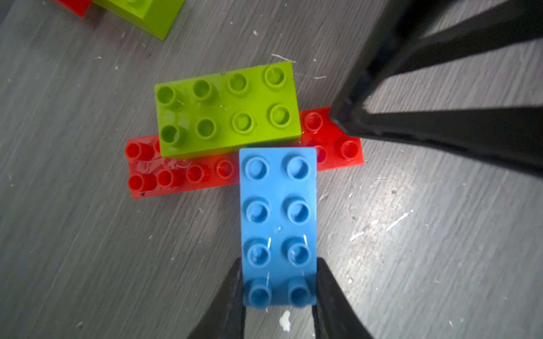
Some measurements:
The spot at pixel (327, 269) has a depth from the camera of 0.08 meters.
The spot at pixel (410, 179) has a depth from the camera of 0.12 meters.
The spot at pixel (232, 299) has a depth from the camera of 0.07 meters.
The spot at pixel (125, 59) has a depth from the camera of 0.13 meters.
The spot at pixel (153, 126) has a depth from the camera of 0.12 meters.
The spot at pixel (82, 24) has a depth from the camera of 0.13 meters.
